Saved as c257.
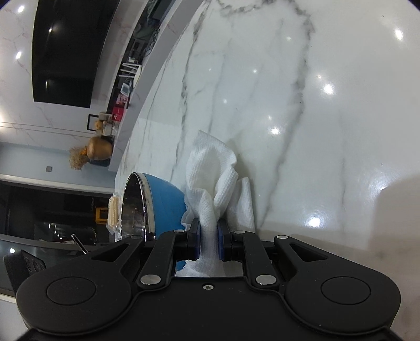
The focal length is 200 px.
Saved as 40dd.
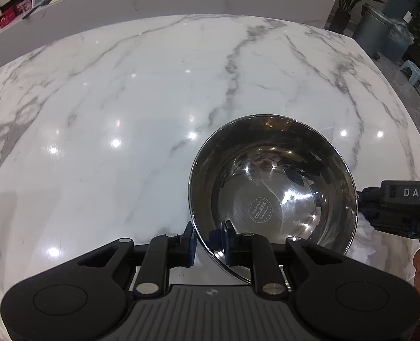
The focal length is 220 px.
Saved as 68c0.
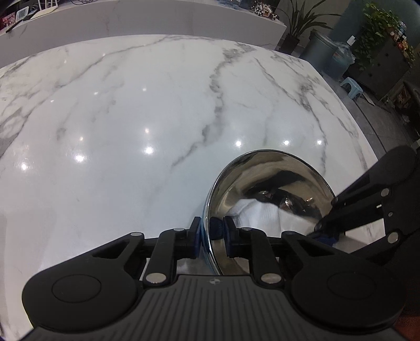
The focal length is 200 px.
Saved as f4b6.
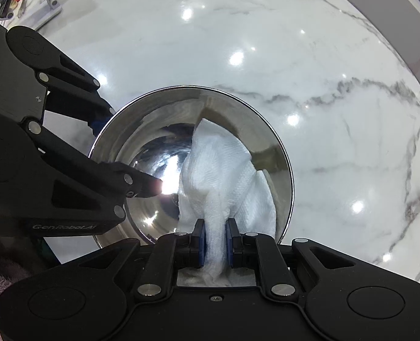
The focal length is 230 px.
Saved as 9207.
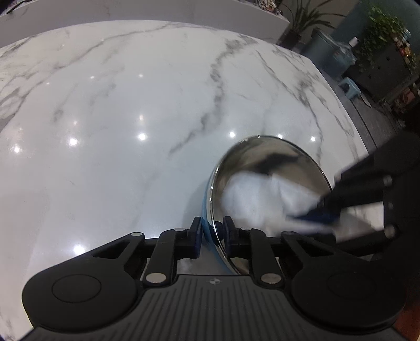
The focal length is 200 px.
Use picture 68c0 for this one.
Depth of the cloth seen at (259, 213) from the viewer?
Roughly 191 millimetres.

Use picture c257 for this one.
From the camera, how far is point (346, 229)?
Its depth is about 80 millimetres.

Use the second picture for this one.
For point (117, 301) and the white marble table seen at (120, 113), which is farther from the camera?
The white marble table seen at (120, 113) is the more distant one.

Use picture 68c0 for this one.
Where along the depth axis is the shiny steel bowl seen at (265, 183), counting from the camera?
Looks like 194 millimetres.

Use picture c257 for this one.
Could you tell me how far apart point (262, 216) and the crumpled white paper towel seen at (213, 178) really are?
Around 44 millimetres, point to point.

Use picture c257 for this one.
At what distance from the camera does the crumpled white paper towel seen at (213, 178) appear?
144 millimetres, roughly.

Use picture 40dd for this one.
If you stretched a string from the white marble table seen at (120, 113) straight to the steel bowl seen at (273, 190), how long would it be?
~195 millimetres

